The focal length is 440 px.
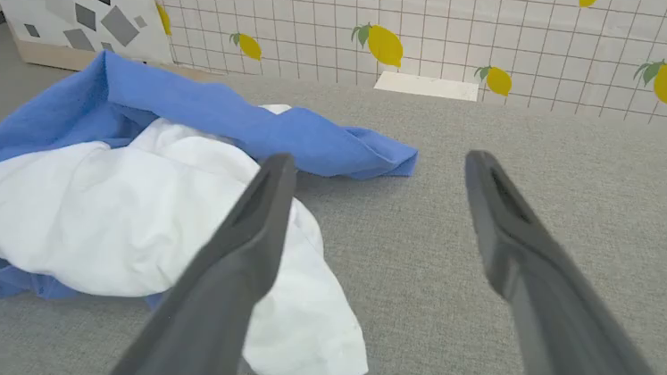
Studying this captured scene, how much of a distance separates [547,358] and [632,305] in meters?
0.215

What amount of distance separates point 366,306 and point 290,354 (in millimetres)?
53

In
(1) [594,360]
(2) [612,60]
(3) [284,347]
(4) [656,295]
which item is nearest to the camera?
(1) [594,360]

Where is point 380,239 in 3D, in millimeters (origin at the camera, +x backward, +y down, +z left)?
(-293, 33, -31)

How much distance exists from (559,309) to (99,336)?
9.93 inches

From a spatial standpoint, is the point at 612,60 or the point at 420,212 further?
the point at 612,60

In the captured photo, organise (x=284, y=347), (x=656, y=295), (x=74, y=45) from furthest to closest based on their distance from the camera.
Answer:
(x=74, y=45)
(x=656, y=295)
(x=284, y=347)

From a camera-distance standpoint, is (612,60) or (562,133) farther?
(612,60)

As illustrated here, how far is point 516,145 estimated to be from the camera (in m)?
0.373

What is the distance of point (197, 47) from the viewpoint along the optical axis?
1118 millimetres

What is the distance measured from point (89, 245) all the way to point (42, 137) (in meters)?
0.110

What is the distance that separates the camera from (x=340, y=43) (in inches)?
38.68

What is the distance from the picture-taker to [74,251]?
24.7 cm

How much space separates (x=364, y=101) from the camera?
449mm

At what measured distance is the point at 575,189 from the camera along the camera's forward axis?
1.058ft

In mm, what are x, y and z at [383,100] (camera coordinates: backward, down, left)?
(-447, -91, -51)

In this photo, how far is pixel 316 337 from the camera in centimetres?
22.3

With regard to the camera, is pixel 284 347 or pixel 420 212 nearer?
pixel 284 347

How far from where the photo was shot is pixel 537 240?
0.307ft

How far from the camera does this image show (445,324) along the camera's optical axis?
0.802 ft

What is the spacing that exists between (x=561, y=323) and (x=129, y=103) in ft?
0.994

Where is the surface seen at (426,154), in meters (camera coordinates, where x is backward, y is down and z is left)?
(-0.364, -0.028, -0.077)

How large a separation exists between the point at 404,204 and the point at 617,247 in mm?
141
